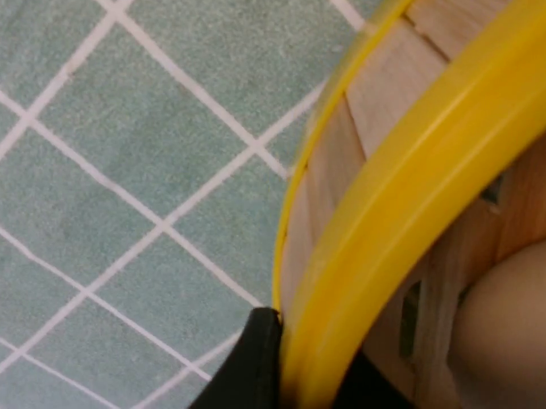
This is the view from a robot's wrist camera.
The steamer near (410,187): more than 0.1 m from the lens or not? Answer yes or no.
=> No
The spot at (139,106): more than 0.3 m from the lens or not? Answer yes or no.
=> No
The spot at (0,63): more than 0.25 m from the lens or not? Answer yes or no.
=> No
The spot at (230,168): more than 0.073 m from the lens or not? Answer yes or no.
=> Yes
